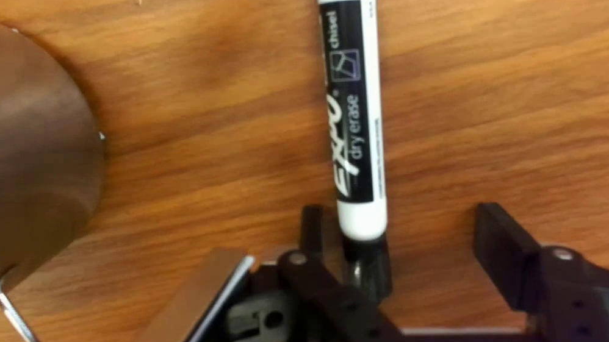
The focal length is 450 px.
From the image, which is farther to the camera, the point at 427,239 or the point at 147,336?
the point at 427,239

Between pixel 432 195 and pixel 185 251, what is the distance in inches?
3.82

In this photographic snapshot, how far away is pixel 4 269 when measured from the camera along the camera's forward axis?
11.7cm

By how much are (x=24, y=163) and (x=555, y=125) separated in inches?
6.54

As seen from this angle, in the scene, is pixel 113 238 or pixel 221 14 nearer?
pixel 221 14

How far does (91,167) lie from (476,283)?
0.149m

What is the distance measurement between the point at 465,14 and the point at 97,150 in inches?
5.30

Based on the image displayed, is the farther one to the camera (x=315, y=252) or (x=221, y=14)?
(x=221, y=14)

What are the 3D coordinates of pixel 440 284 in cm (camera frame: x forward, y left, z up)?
(17.4, -5.4, -4.5)

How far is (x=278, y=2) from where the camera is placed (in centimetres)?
14.9

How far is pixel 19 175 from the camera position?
0.119m

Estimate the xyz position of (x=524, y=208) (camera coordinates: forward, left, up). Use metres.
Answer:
(0.163, -0.083, -0.014)

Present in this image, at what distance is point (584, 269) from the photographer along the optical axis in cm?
10.8

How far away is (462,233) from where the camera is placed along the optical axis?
167mm

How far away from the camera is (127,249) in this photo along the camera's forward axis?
0.177 m

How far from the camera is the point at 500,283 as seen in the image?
14.1 centimetres

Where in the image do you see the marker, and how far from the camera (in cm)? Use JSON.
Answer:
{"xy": [354, 111], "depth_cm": 14.2}

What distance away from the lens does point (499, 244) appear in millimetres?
141
